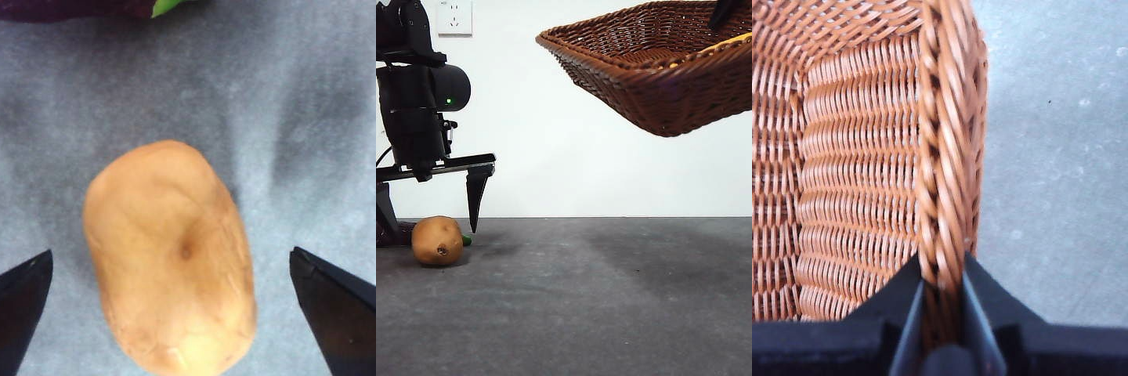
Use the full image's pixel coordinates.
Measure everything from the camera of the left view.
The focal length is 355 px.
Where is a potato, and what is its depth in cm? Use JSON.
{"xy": [172, 254], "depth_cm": 11.1}
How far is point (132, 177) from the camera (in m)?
0.116
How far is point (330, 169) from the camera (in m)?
0.173
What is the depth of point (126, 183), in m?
0.116
